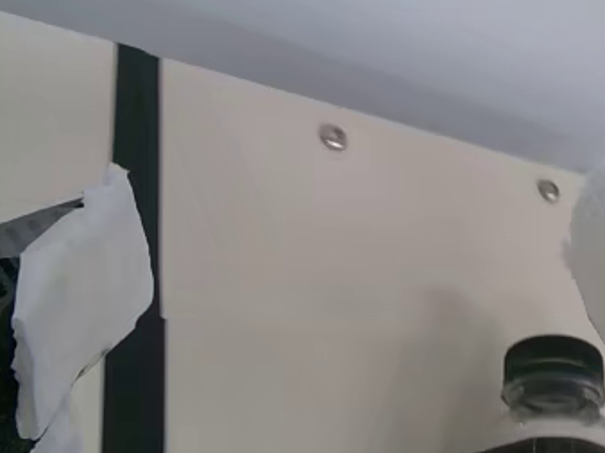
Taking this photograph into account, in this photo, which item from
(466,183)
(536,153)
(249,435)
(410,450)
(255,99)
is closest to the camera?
(249,435)

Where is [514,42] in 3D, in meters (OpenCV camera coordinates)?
(0.117, -0.102, 0.375)

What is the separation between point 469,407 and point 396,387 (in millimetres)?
36

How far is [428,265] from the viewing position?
0.307 meters

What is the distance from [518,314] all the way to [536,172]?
9.7 centimetres

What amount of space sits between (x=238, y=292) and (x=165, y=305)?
1.08 inches

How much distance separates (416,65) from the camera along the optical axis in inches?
15.17

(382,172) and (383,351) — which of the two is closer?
(383,351)

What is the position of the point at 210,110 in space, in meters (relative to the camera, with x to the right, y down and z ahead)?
(-0.036, -0.047, 0.293)

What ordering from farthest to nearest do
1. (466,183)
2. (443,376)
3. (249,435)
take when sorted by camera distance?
(466,183)
(443,376)
(249,435)

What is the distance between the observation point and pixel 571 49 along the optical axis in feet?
1.256

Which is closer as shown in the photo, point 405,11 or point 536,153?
point 405,11

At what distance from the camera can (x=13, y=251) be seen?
98 mm

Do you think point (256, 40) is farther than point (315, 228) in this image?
Yes

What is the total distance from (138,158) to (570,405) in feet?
0.581

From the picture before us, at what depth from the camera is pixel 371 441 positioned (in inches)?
10.01

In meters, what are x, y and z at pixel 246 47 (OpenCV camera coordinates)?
(-0.028, -0.091, 0.362)

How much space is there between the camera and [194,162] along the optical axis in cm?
27.7

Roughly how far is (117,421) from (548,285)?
21.6cm

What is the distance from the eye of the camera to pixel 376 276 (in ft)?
0.956

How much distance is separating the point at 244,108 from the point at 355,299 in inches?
3.67

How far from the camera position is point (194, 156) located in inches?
10.96

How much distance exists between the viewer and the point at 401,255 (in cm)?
30.3
